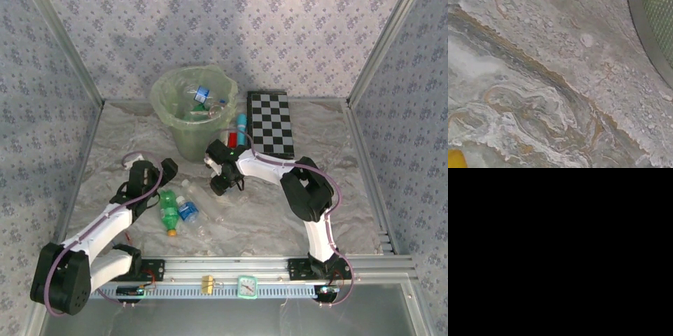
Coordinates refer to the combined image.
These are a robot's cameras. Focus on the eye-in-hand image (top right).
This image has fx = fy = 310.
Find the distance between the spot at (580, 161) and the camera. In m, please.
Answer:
0.201
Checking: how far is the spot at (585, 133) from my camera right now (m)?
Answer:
0.206
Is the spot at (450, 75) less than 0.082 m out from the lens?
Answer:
no
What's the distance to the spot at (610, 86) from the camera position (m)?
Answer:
0.220
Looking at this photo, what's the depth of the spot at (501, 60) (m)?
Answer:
0.190
